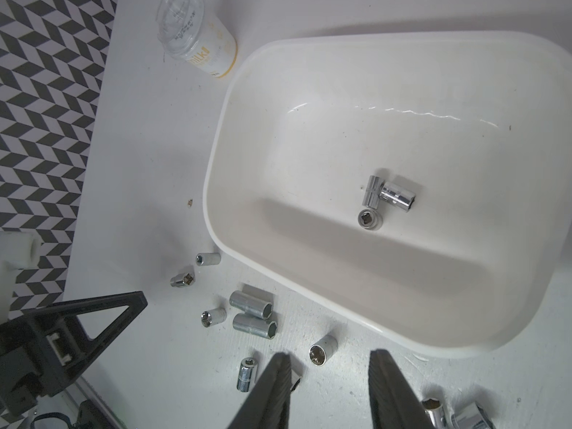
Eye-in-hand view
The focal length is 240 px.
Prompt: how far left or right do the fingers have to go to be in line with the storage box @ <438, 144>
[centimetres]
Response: 10 centimetres to the right.

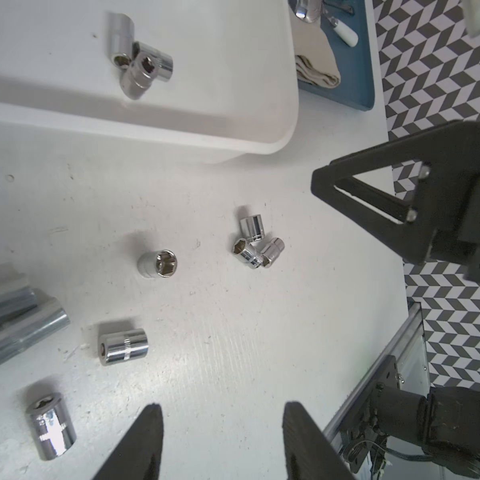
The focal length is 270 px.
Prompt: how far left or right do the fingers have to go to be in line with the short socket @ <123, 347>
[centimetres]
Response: 5 centimetres to the left.

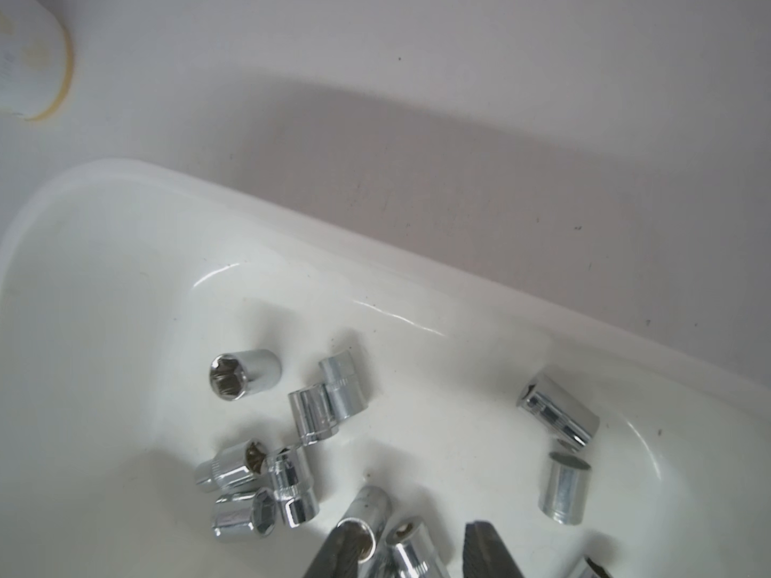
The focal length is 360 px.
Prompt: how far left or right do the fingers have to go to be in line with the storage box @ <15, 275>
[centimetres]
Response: 12 centimetres to the left.

